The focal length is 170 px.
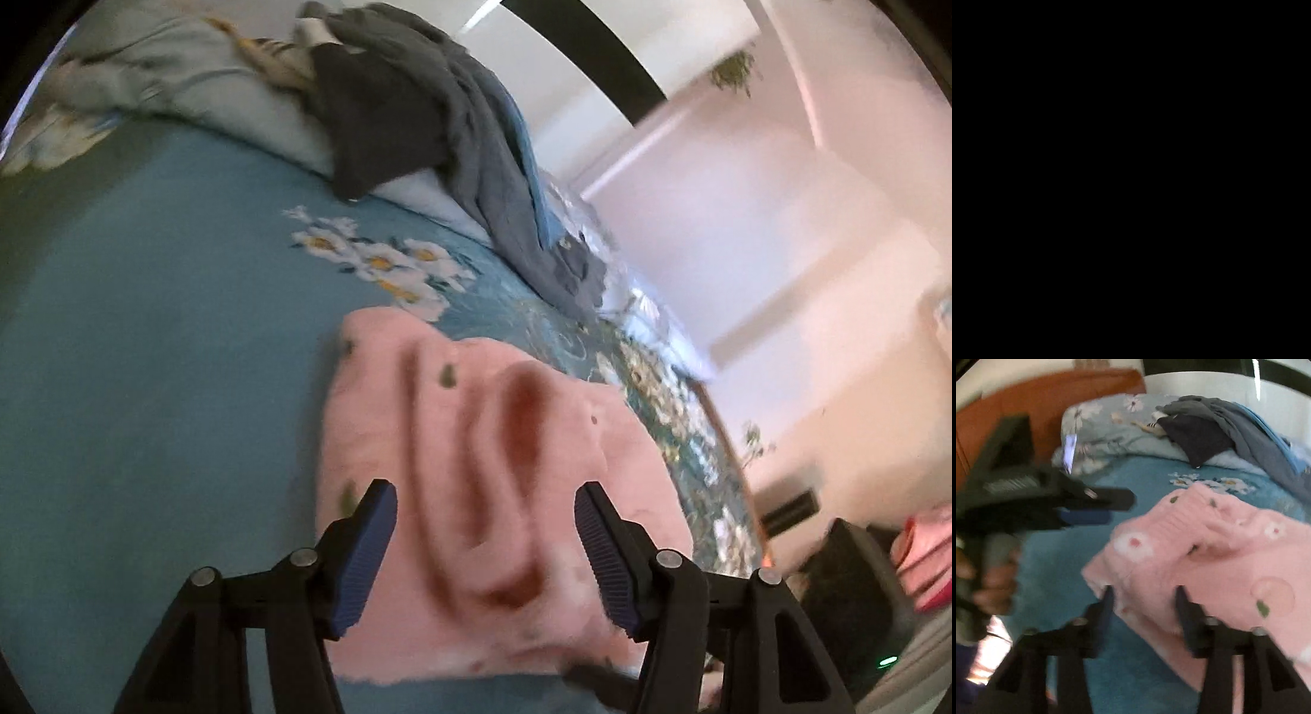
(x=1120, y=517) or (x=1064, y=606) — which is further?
(x=1120, y=517)

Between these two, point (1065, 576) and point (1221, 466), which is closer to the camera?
point (1065, 576)

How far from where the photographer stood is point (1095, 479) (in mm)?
498

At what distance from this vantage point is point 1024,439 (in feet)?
0.419

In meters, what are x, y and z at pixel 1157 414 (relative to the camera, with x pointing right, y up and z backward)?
(0.071, 0.395, -0.427)

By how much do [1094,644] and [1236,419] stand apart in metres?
0.560

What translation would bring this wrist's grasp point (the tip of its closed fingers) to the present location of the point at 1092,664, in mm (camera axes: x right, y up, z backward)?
(-58, -99, -18)

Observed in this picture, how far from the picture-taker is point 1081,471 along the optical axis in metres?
0.587

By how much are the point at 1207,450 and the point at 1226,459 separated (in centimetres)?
6.4

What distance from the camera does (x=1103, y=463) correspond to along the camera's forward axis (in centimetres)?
58.7

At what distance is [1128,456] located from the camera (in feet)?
1.932

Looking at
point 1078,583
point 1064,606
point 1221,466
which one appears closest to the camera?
point 1064,606

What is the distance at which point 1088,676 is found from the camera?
134mm

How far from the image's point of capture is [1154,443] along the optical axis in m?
0.500

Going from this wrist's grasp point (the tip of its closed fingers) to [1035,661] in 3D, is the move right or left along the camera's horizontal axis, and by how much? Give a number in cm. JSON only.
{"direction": "left", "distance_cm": 5.4}

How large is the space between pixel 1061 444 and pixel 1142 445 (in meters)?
0.479

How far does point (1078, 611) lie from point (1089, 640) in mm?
151

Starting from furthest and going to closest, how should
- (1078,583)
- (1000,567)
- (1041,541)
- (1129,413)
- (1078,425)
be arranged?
(1129,413)
(1078,425)
(1041,541)
(1078,583)
(1000,567)

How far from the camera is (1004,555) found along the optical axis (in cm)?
11.1

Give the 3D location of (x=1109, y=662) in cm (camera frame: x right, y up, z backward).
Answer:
(-2.9, -13.8, -14.4)

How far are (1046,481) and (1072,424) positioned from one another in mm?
792

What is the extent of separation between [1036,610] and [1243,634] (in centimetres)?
25.7

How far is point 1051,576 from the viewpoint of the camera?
24.9cm

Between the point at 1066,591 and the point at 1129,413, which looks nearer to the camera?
the point at 1066,591

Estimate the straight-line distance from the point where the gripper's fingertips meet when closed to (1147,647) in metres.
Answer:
0.080

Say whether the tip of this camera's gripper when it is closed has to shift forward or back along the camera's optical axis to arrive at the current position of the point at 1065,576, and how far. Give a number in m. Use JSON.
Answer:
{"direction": "forward", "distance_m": 0.117}

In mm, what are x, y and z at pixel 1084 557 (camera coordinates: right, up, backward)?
(-80, -35, -266)
